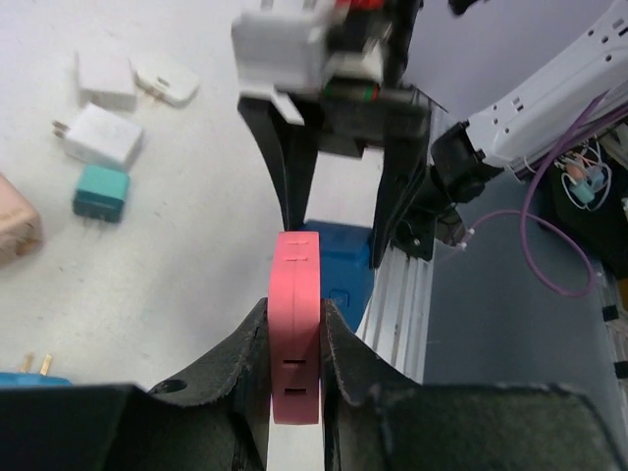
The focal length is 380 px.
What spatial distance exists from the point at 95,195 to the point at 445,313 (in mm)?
448

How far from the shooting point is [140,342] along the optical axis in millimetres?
337

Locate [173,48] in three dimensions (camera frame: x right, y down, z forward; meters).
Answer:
(-0.197, -0.255, 0.508)

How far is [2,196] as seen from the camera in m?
0.282

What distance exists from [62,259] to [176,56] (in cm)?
31.4

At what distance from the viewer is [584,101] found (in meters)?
0.403

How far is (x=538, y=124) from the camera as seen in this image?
42.7 cm

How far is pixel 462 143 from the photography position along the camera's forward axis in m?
0.487

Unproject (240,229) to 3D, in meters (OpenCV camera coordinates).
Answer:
(-0.091, -0.011, 0.438)

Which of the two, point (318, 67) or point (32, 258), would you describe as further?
point (32, 258)

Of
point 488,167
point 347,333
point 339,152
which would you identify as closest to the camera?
point 347,333

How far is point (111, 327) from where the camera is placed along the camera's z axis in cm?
33.1

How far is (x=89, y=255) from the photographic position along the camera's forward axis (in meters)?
0.347

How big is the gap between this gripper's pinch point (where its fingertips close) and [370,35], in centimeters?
10.9

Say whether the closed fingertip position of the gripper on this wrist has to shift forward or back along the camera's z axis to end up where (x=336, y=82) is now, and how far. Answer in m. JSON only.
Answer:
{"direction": "forward", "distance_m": 0.059}

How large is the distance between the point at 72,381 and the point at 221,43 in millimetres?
479

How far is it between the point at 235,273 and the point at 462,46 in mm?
592

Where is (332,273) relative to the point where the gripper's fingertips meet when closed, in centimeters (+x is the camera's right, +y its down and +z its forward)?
(1.6, -0.2, 10.5)

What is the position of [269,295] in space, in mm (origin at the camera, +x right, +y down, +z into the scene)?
(-16, 18, 123)

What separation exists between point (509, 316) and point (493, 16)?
0.501 m

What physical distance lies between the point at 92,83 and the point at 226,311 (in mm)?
275

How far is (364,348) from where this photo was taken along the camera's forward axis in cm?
9.4

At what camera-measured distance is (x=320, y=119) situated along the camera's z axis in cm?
25.0

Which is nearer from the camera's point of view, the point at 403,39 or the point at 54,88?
the point at 403,39

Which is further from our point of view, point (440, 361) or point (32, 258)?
point (440, 361)

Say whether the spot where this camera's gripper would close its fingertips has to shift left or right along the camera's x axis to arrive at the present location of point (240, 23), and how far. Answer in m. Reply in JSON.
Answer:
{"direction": "left", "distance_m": 0.024}

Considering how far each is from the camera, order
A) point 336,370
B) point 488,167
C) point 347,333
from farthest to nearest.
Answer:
1. point 488,167
2. point 347,333
3. point 336,370
